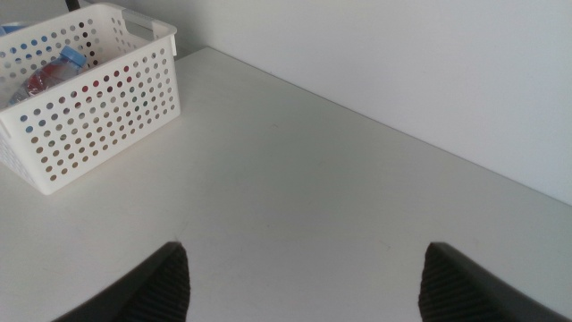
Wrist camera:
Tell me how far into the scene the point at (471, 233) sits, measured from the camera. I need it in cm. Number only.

49.9

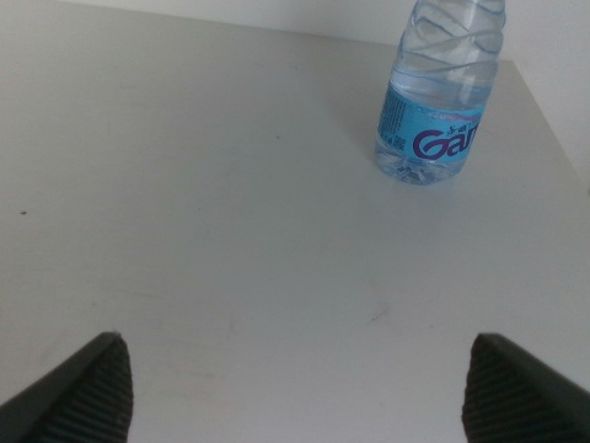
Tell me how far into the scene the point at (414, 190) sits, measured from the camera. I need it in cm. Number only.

40.1

